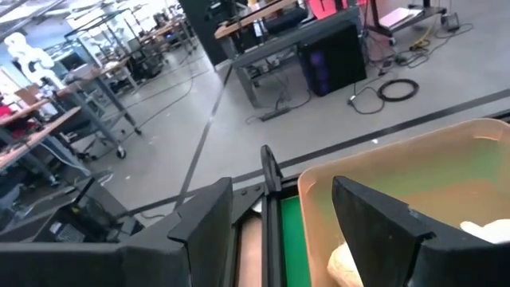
depth reading for the pale bulb seen at <346, 263> ... 211 millimeters
the pale bulb seen at <346, 263> up/down from approach axis (gripper frame) ... 108 millimeters down
the pale bulb seen at <346, 263> left or right of hand ... Right
